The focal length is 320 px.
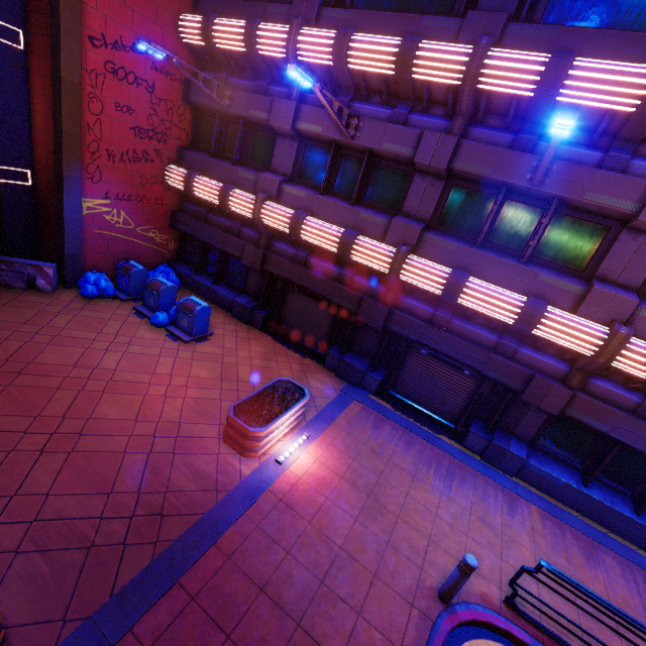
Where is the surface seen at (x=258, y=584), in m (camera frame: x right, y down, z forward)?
(-0.99, 4.05, 5.00)

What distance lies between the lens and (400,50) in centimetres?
772

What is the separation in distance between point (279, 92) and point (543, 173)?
828cm

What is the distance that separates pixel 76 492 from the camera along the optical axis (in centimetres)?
543

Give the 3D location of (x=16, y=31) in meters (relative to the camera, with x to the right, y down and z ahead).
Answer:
(-8.83, -8.40, 9.31)

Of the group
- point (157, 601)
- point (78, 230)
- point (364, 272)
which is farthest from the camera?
point (78, 230)

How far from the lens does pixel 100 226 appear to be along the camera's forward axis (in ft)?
37.5

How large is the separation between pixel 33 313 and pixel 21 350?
6.69 feet

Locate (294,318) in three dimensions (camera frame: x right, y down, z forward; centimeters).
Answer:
(-110, -17, 1240)

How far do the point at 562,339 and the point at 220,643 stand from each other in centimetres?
854

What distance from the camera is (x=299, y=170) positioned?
11.0 meters

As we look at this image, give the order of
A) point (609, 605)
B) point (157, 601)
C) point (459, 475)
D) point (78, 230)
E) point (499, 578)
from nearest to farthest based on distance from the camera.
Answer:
point (157, 601) → point (609, 605) → point (499, 578) → point (459, 475) → point (78, 230)

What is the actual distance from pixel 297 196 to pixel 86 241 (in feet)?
24.8

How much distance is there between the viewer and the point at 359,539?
613cm

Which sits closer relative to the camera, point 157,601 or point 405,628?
point 157,601

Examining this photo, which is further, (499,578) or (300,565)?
(499,578)

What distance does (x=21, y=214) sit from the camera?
1115 centimetres

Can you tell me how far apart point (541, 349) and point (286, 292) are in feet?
27.3

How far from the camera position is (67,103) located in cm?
916

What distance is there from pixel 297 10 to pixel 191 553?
1325 cm

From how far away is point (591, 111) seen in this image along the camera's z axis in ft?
22.0

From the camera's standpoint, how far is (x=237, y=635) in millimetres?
4398

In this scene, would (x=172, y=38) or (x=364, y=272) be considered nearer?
(x=364, y=272)
